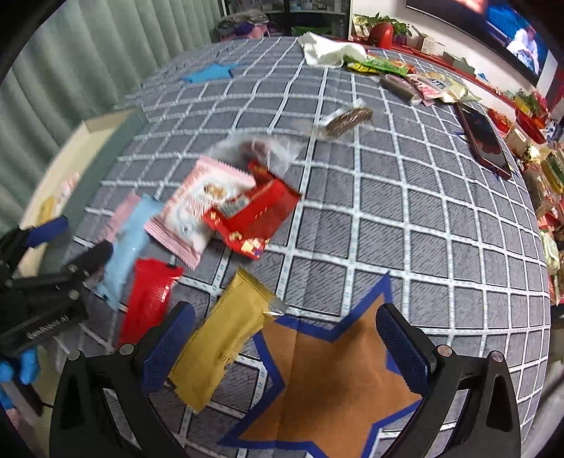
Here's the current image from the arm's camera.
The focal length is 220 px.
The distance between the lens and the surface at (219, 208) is 12.6 cm.
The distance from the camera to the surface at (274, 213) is 13.8 cm.
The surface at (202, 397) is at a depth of 9.9 cm.
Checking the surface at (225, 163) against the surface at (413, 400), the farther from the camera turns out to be the surface at (225, 163).
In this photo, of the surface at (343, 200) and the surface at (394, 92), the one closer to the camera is the surface at (343, 200).
